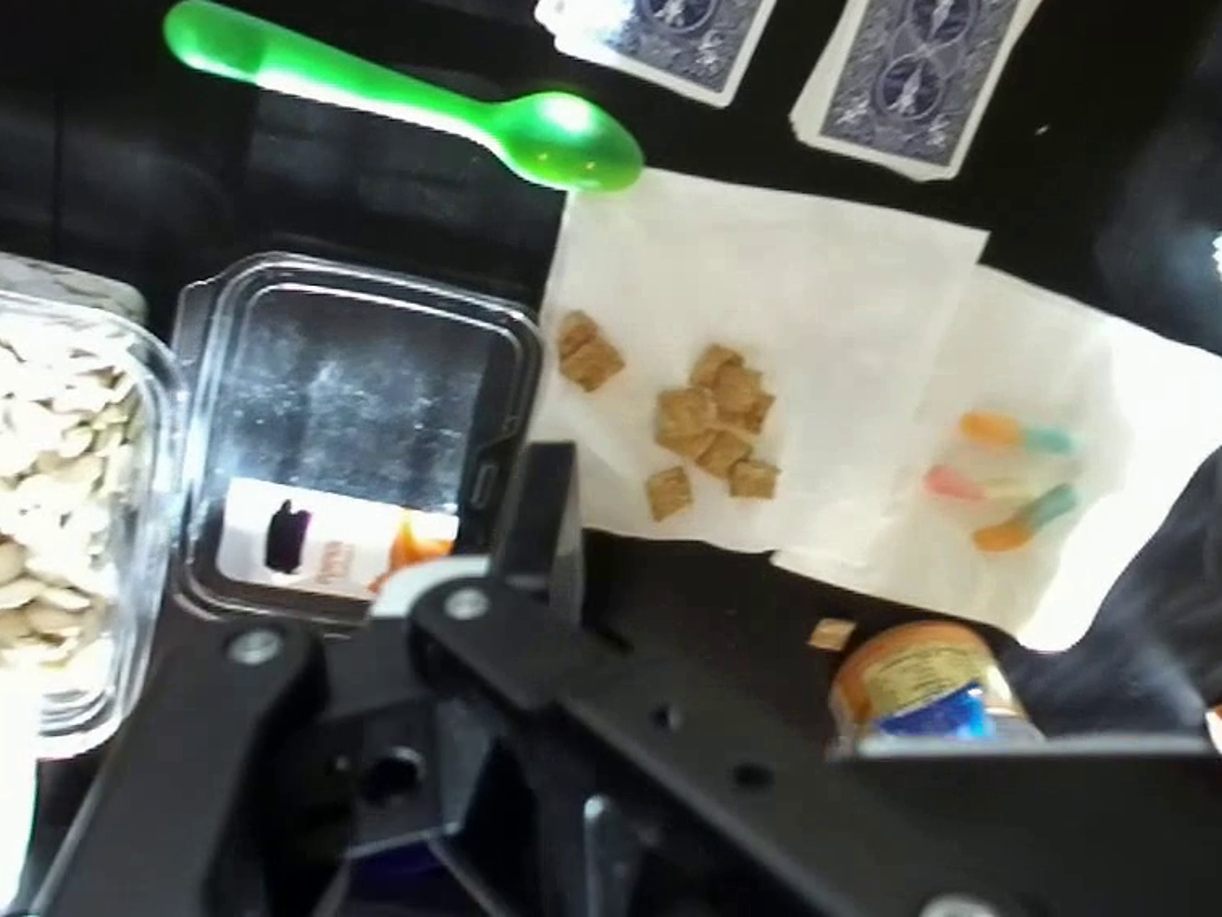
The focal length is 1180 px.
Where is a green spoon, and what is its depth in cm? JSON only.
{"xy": [375, 87], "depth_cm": 39.6}
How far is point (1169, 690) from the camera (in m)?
0.624
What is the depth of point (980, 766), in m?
0.095
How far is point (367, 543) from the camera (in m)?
0.492
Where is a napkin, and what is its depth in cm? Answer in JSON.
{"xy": [788, 255], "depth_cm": 45.9}
